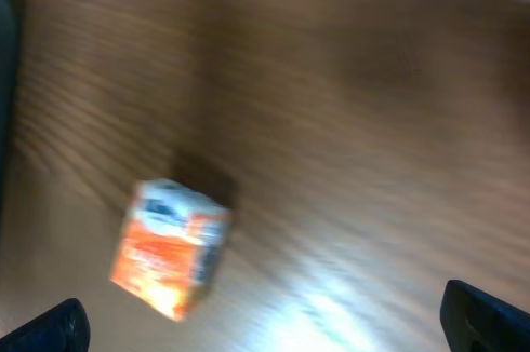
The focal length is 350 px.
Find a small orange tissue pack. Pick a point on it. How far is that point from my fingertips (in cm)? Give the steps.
Where the fingertips would meet: pixel (253, 321), depth: about 9.5 cm
Small orange tissue pack: pixel (176, 221), depth: about 20.6 cm
Ahead = object depth - fingertip depth = 20.6 - 9.5 = 11.1 cm
Right of the fingertips: about -4.5 cm
Down from the fingertips: about -1.8 cm
Distance = sqrt(ahead^2 + right^2 + down^2) = sqrt(11.1^2 + (-4.5)^2 + (-1.8)^2) = 12.1 cm
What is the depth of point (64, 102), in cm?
28.7
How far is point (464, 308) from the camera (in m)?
0.082
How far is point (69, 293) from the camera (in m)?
0.303
